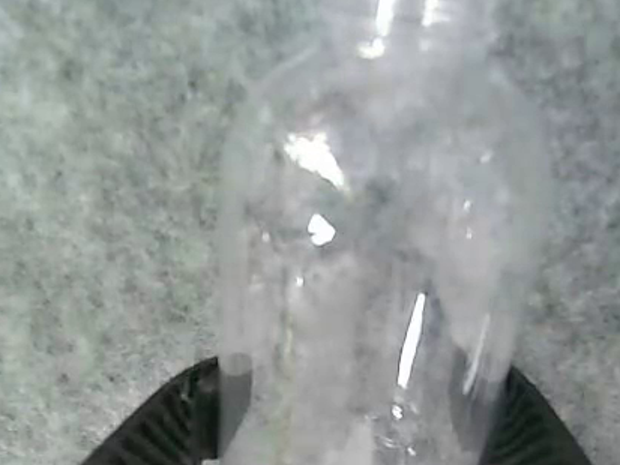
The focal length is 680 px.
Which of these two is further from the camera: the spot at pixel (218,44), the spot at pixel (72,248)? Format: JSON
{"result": "spot at pixel (72,248)"}
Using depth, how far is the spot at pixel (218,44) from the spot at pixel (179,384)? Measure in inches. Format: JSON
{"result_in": 2.2}
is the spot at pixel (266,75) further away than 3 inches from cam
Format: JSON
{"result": true}
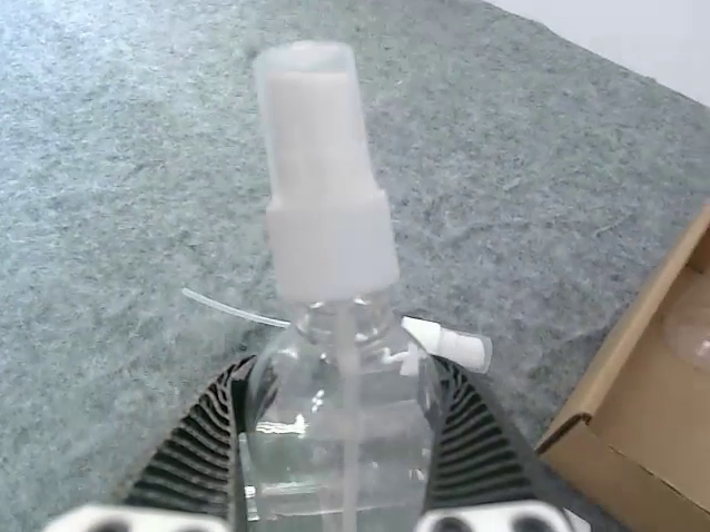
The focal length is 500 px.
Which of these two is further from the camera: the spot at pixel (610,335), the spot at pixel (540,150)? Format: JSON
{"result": "spot at pixel (540,150)"}
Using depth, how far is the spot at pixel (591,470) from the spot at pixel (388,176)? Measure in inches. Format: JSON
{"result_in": 7.9}
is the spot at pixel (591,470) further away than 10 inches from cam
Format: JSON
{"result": false}
